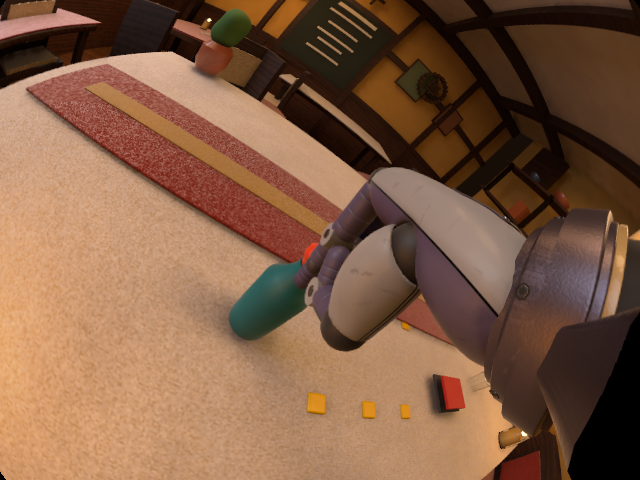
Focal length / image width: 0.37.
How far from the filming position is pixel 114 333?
8.10 inches

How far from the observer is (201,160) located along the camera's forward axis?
49.5 cm

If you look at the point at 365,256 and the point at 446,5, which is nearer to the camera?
the point at 365,256

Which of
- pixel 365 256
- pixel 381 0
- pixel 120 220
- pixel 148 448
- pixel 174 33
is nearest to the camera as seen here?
pixel 365 256

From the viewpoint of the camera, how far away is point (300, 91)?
2232 mm

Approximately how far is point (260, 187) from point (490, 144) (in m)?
4.958

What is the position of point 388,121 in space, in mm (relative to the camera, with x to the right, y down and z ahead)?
(1167, -2019, 3603)

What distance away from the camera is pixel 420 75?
2.948 m

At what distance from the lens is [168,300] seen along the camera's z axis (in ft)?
0.948

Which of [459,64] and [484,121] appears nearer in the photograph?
[459,64]

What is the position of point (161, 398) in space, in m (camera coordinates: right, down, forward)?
(-0.194, 0.194, 0.200)

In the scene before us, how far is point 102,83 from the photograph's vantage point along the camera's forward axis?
0.375 m

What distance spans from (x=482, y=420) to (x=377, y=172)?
109.8 cm

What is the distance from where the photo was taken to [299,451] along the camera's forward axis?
256 millimetres

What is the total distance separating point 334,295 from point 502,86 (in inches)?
183.92

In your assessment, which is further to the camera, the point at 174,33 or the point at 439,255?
the point at 174,33

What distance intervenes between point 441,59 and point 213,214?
14.223 ft

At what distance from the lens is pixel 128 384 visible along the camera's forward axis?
18.2 cm

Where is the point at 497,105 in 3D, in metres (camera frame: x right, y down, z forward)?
(3.238, -2.454, 3.000)

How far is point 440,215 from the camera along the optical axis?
2.72 inches

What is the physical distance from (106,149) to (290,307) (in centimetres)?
48.4

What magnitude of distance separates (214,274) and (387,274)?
0.357m

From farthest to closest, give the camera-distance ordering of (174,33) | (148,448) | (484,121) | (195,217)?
1. (484,121)
2. (174,33)
3. (195,217)
4. (148,448)
